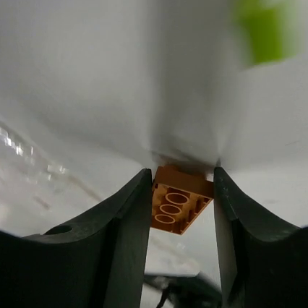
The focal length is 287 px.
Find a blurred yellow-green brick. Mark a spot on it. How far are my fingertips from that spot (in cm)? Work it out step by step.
Where the fingertips would meet: pixel (183, 173), depth ≈ 14.9 cm
Blurred yellow-green brick: pixel (264, 25), depth ≈ 8.4 cm
Forward = object depth - fingertip depth = 8.4 - 14.9 = -6.5 cm
Right of the fingertips ≈ 2.6 cm
Down from the fingertips ≈ -5.2 cm
Distance = √(forward² + right² + down²) = √((-6.5)² + 2.6² + (-5.2)²) = 8.7 cm
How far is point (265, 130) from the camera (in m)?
0.12
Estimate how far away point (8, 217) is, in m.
0.27
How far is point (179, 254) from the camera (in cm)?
28.0
